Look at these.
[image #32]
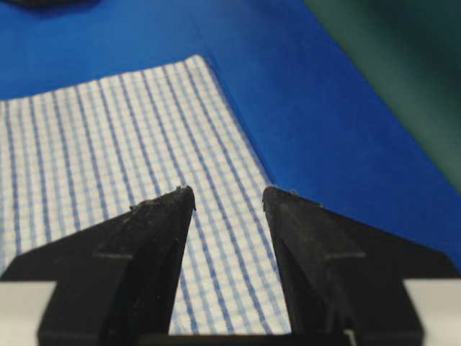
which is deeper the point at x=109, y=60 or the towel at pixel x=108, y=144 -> point at x=109, y=60
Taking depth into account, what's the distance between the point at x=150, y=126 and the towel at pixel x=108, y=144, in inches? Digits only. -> 2.0
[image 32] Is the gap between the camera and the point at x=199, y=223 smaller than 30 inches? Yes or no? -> yes
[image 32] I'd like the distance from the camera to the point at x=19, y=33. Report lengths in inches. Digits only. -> 24.5
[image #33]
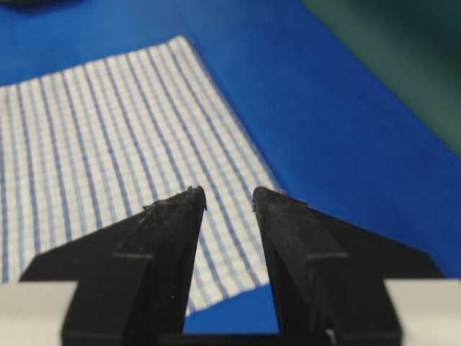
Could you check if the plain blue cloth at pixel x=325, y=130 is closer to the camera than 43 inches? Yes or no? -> yes
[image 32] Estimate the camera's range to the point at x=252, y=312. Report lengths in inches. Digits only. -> 15.0
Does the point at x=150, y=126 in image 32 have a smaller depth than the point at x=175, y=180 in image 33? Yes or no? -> no
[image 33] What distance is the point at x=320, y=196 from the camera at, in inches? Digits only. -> 16.6
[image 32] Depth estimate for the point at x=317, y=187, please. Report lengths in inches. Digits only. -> 18.3
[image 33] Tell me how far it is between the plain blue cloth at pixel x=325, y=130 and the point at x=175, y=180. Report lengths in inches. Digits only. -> 6.4
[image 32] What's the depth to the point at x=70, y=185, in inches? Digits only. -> 18.1
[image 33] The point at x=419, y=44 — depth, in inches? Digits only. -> 19.6
